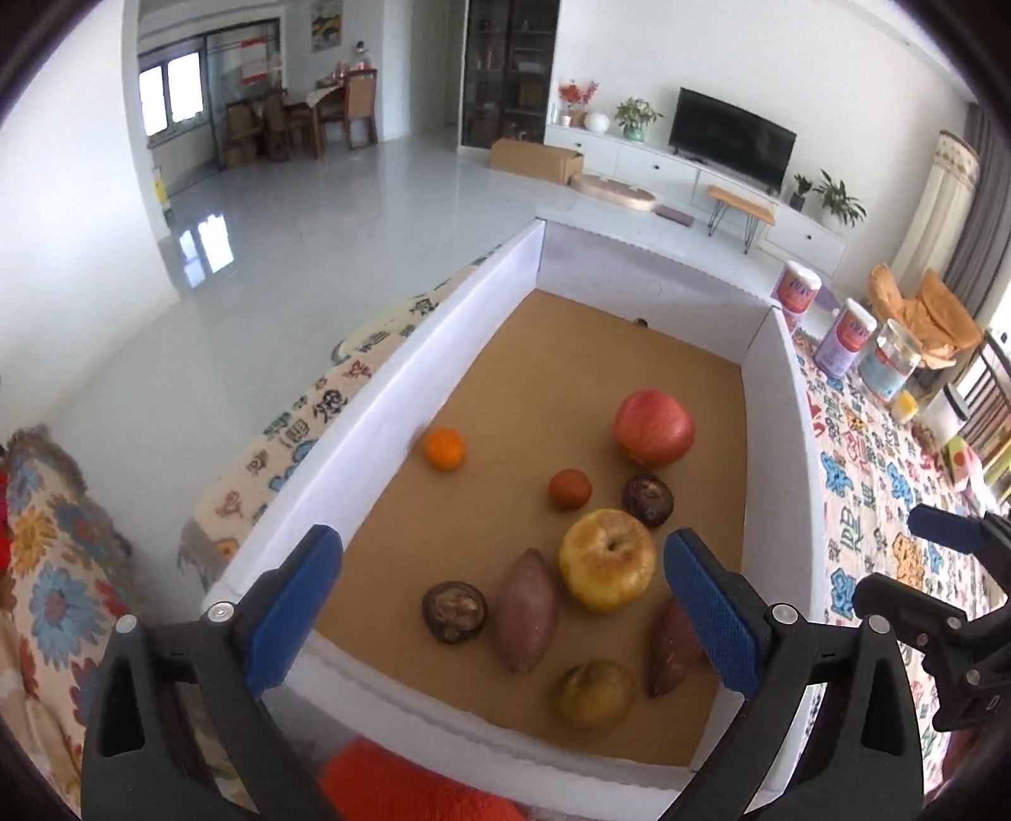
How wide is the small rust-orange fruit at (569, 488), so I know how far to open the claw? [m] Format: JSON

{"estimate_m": 0.033}

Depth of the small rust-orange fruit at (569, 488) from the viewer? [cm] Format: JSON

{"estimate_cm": 27.2}

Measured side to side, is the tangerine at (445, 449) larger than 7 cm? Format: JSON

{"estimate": false}

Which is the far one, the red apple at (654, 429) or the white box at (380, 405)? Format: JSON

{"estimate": "red apple"}

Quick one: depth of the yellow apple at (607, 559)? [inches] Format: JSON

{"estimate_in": 8.5}

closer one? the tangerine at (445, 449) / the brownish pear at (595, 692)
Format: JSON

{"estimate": "brownish pear"}

